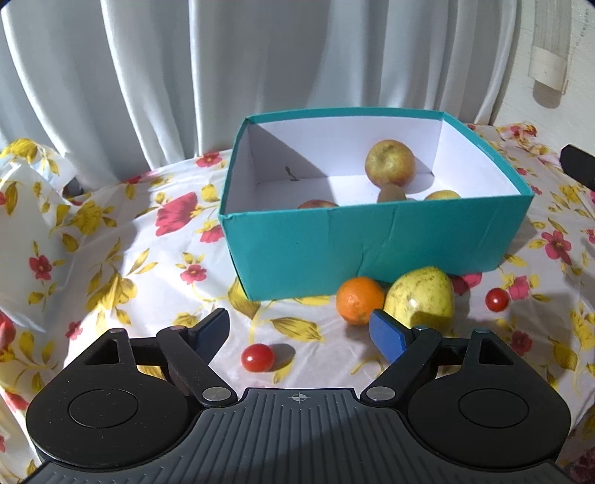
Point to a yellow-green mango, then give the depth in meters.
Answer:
(422, 298), 0.193 meters

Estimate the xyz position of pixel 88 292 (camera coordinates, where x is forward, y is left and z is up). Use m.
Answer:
(0.282, 0.269, -0.059)

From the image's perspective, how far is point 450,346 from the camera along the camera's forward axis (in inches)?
3.23

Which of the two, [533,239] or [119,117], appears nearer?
[533,239]

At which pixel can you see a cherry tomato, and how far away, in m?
(257,357), 0.207 m

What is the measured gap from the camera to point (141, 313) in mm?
260

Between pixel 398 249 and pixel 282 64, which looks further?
pixel 282 64

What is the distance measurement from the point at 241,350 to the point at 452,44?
64.6 centimetres

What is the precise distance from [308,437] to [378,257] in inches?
7.58

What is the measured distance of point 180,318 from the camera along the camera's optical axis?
0.837ft

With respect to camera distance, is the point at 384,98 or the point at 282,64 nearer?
the point at 282,64

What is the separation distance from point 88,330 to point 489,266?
18.23 inches

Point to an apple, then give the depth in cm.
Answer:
[390, 162], 33.1 cm

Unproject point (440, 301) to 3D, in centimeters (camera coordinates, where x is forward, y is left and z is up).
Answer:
(19.1, -11.0, -4.2)

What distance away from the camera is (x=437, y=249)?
22.4 cm

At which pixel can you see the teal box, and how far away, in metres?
(334, 253), 0.218 metres

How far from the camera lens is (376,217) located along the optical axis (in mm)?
193

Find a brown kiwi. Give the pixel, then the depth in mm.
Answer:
(390, 193), 315 mm

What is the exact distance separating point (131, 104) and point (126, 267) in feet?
0.816

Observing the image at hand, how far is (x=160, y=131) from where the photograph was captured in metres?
0.389

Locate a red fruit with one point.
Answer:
(318, 204)

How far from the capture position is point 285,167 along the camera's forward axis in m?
0.389

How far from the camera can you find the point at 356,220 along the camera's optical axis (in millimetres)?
195
